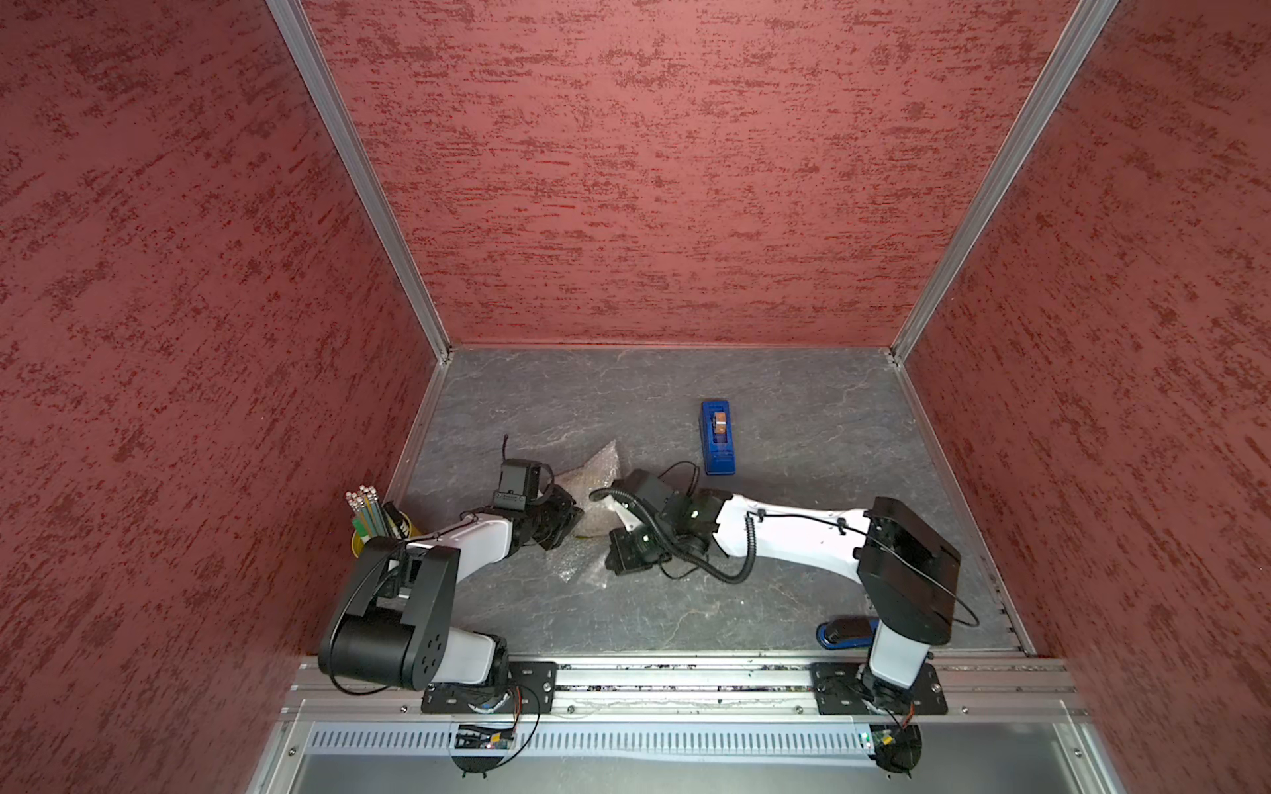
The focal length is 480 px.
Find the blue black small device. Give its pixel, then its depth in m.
(843, 631), 0.767 m
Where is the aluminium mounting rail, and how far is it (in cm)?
(586, 689), 76.7 cm
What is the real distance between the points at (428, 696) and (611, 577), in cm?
33.1
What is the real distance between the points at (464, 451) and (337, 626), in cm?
61.5
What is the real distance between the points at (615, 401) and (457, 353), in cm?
44.2
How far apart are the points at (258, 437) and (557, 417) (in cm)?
53.8
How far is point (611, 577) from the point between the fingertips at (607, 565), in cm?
7.9
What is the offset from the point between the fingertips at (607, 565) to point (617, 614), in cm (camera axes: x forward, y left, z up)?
2.5, -1.5, -9.4
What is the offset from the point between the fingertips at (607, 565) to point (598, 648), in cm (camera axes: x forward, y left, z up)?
-1.1, 1.3, -13.3
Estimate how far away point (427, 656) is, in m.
0.445
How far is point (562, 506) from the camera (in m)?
0.839
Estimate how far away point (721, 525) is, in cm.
58.7
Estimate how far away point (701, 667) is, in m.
0.786
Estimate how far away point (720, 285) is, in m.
1.111
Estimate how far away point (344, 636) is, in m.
0.437
